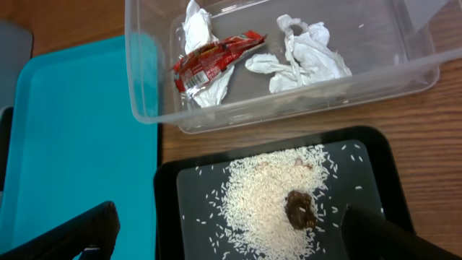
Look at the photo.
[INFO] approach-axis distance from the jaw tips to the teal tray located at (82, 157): 0.259 meters
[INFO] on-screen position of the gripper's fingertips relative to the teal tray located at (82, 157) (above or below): Below
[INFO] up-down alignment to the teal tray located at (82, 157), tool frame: 0.133 meters down
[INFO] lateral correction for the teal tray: Left
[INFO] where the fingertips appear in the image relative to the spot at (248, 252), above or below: Above
